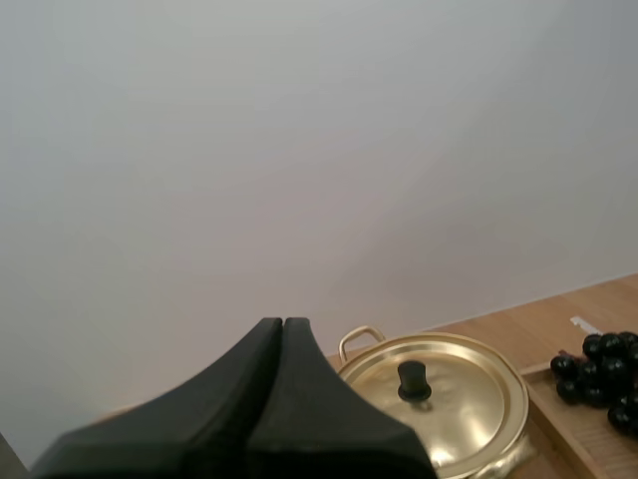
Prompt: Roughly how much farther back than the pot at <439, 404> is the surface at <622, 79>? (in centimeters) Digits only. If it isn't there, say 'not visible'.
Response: 14.6

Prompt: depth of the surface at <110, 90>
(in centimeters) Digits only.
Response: 41.7

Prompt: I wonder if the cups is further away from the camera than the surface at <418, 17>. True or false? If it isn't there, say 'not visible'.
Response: not visible

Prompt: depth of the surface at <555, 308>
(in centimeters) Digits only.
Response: 52.3

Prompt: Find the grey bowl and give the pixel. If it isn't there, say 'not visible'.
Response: not visible

